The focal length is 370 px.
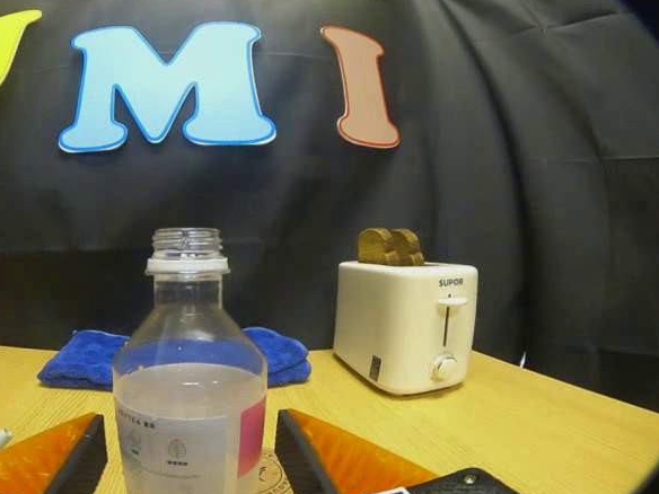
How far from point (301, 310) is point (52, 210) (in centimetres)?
46.9

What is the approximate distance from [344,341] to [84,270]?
43.4 centimetres

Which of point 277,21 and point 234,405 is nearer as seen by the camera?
point 234,405

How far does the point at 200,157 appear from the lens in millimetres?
545

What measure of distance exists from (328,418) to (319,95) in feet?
2.00

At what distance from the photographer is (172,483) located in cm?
9.9

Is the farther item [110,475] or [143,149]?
[143,149]

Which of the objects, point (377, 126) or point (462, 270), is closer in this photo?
point (462, 270)

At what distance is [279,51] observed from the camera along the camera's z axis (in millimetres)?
619

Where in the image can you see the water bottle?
(189,413)

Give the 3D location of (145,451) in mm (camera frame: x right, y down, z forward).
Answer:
(-60, 88, 100)

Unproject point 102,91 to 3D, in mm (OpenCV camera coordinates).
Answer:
(-357, -317, 472)

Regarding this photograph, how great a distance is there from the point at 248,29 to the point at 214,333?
714 millimetres

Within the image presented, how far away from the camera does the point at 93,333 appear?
461mm

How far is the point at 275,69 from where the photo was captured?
612 mm

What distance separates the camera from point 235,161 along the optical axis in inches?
22.44

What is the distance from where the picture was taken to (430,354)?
0.40 metres

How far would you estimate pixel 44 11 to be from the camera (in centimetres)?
41.9
